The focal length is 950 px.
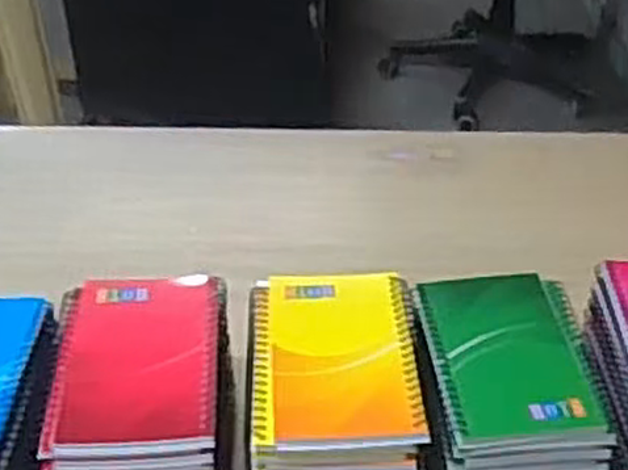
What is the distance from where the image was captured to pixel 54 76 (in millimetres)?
2599

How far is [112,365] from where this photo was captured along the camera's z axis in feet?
1.74

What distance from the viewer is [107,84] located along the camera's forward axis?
2.65 m

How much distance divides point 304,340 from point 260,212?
31.9cm

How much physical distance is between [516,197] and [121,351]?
18.22 inches

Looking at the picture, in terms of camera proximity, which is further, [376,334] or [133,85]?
[133,85]

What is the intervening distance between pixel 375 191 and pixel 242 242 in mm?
128

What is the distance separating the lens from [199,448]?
495 mm

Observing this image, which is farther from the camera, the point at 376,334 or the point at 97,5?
the point at 97,5

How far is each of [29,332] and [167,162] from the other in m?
0.31

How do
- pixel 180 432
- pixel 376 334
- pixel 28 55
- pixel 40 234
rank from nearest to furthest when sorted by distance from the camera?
1. pixel 180 432
2. pixel 376 334
3. pixel 40 234
4. pixel 28 55

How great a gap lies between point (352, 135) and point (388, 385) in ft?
1.34

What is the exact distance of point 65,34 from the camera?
8.394 ft

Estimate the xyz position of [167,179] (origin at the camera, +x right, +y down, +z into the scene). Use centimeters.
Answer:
(-12.9, -4.9, 85.4)

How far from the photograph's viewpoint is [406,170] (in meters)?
0.87

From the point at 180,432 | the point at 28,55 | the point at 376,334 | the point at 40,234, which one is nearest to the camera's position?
the point at 180,432

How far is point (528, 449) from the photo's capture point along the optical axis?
1.664ft

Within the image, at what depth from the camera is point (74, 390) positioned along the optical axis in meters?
0.51

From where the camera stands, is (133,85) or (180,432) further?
(133,85)

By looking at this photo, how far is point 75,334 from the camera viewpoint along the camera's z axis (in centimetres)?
55.9

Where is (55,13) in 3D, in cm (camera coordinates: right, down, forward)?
(-66.8, -57.5, 252.8)

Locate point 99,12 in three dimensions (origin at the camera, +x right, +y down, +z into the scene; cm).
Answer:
(-56.8, -59.1, 257.5)

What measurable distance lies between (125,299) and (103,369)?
63mm
